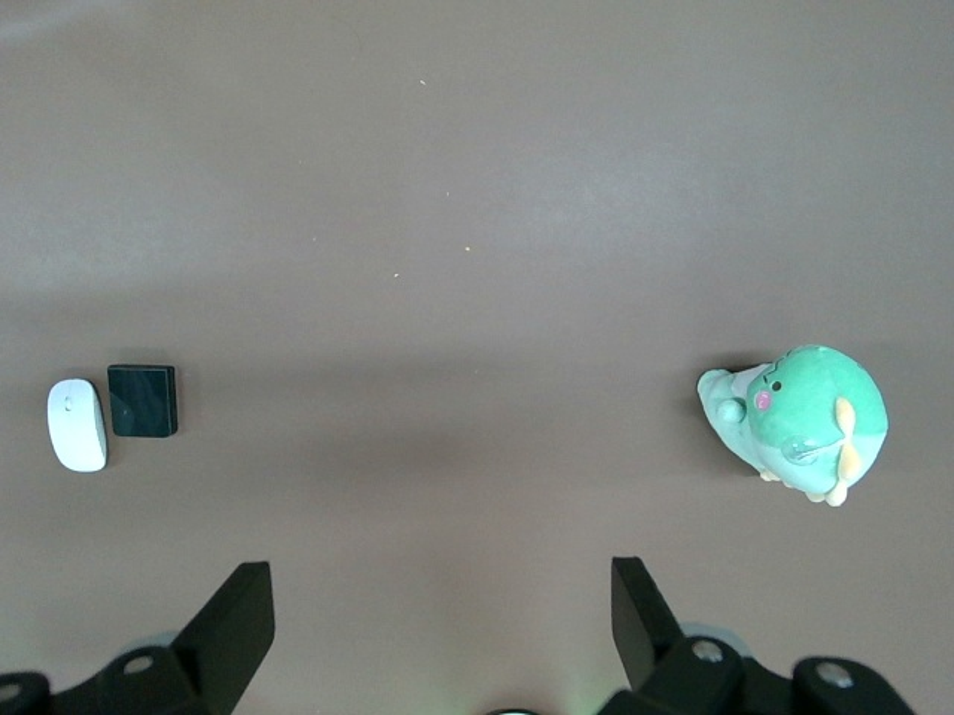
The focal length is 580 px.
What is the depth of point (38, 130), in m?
0.63
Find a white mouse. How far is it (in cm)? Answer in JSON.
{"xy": [75, 413], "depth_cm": 66.5}
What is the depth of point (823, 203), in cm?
58.6
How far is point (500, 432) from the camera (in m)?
0.65
